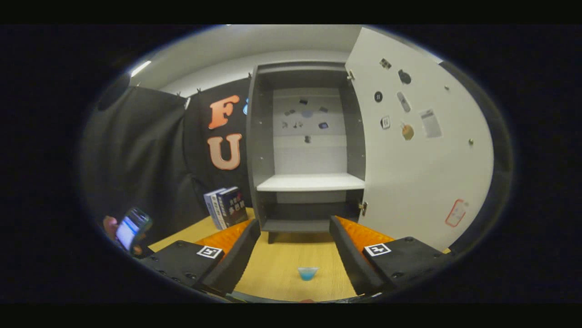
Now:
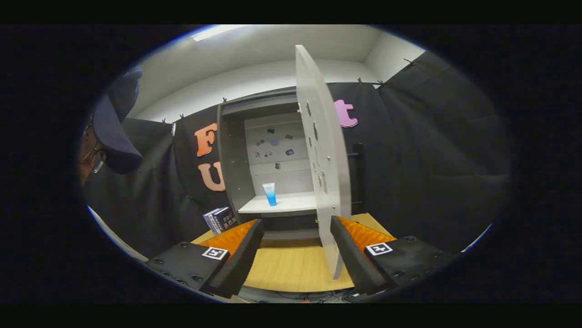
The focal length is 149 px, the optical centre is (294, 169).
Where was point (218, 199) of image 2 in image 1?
[224, 178]
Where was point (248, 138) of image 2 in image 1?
[275, 107]
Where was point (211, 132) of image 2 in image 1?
[229, 104]
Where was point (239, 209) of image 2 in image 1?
[258, 186]
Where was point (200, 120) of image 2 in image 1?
[218, 94]
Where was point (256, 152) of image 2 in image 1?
[284, 122]
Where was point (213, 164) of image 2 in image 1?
[227, 137]
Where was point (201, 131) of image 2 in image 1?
[218, 103]
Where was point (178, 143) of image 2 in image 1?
[189, 116]
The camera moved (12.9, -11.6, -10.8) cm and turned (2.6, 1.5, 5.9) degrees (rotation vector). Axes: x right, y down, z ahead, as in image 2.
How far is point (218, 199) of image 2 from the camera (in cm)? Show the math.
Match in image 1: (224, 178)
Lens distortion: too large to triangulate
Estimated depth ≈ 109.4 cm
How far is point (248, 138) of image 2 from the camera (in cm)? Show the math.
Match in image 1: (275, 107)
Lens distortion: too large to triangulate
Estimated depth ≈ 86.6 cm
